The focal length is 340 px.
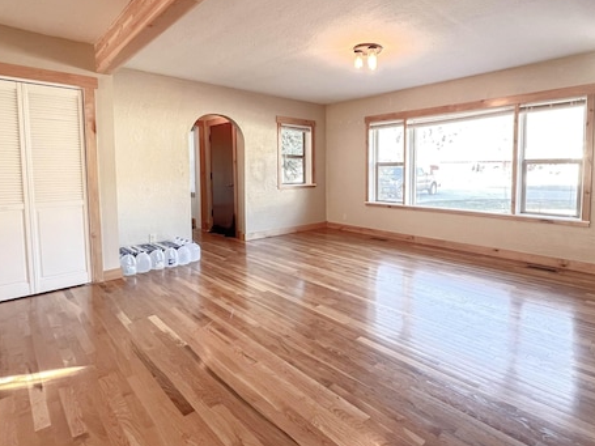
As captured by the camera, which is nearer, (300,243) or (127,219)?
(127,219)

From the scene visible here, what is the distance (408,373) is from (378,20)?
2.78 metres

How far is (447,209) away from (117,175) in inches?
183

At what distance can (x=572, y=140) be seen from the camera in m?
3.69

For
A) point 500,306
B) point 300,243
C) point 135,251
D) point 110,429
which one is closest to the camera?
point 110,429

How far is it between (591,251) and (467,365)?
2840 mm

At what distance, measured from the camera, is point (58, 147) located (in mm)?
3804

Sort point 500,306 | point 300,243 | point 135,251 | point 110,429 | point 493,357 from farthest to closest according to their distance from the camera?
point 300,243
point 135,251
point 500,306
point 493,357
point 110,429

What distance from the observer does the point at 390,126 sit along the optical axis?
5.78m

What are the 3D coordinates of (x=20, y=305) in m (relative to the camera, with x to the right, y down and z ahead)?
(-2.52, 0.73, 3.61)

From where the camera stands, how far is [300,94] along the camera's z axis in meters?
5.92

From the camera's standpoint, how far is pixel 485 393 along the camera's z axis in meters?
1.90

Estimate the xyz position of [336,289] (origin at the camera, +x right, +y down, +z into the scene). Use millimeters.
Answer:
(433, 668, 3596)

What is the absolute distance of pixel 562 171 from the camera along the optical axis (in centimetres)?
382

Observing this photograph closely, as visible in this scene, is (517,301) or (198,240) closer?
(517,301)

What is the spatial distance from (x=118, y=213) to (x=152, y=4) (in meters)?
2.97

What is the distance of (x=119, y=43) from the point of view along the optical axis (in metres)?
3.11

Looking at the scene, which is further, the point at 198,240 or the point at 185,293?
the point at 198,240

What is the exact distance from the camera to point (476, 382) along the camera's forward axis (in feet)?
6.53

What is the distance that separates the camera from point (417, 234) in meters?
5.54

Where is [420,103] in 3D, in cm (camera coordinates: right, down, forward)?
(200, -193, 517)

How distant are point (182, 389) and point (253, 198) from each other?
4.18m

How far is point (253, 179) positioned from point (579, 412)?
517cm
